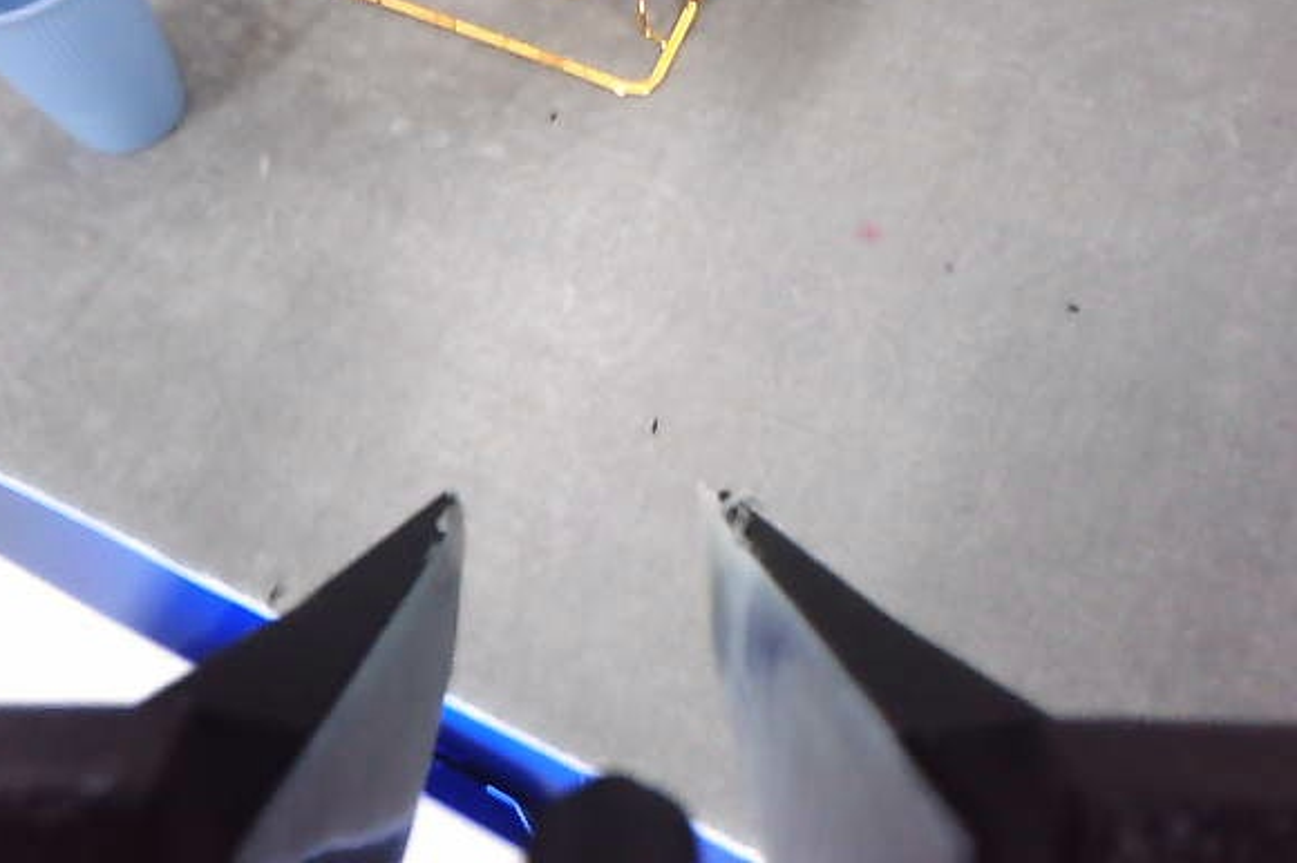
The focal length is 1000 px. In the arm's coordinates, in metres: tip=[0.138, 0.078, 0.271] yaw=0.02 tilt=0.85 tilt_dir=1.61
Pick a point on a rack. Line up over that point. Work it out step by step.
Rack: at (452, 21)
Going straight down, the gripper lands at: (607, 729)
Error right in the image: about -0.080 m
Error up in the image: about 0.329 m
Image right, in the arm's axes = (cos(yaw), sin(yaw)) = (cos(0.02), sin(0.02)) = (1.000, 0.020)
Image up, in the arm's axes = (-sin(yaw), cos(yaw)) = (-0.020, 1.000)
Move = error right * image right + error up * image up = -0.080 * (1.000, 0.020) + 0.329 * (-0.020, 1.000) = (-0.087, 0.327) m
Target = tip + move = (0.138, 0.078) + (-0.087, 0.327) = (0.051, 0.405) m
Length of the move = sqrt((-0.087)^2 + 0.327^2) = 0.338 m
Lined up before moving (within 0.02 m)? 0.338 >= 0.02, so no
